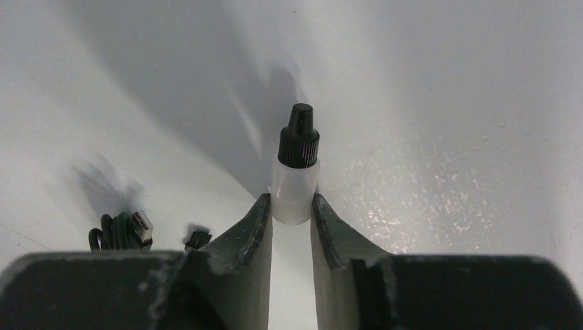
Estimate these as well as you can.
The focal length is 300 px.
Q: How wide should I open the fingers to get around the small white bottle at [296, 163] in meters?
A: 0.020
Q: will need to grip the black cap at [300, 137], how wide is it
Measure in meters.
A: 0.015
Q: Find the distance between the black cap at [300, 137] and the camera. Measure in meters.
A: 0.115
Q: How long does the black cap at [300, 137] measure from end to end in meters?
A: 0.026
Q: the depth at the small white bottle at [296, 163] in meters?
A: 0.121
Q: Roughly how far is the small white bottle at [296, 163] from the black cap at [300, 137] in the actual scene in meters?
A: 0.012
